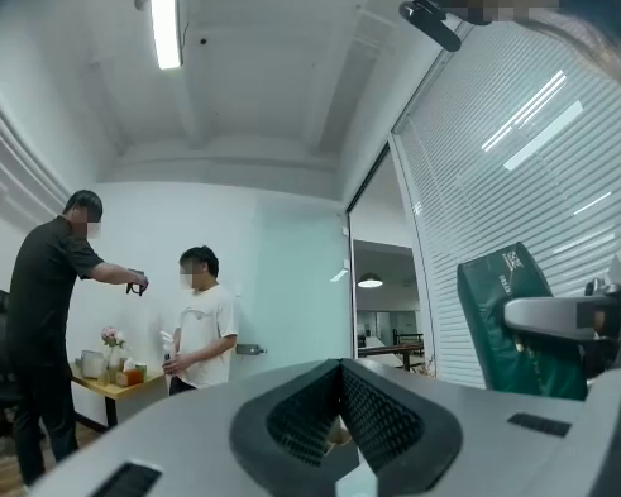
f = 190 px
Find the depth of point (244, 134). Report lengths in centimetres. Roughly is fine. The camera is 247 cm from point (244, 134).
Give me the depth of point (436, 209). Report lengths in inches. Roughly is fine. I'd estimate 28 in.
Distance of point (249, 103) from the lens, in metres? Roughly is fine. Depth: 2.04 m.
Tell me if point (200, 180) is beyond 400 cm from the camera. Nope
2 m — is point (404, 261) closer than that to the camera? Nope
